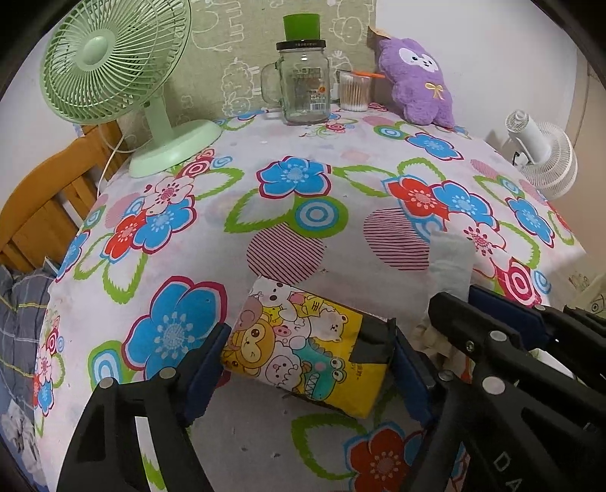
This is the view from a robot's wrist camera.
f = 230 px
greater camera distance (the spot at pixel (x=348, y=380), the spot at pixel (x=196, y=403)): spot at pixel (x=348, y=380)
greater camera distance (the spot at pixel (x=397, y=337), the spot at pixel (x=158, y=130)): spot at pixel (x=158, y=130)
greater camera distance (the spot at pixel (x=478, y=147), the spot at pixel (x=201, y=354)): spot at pixel (x=478, y=147)
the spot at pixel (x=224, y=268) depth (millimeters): 157
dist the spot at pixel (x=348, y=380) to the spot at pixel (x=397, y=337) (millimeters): 30
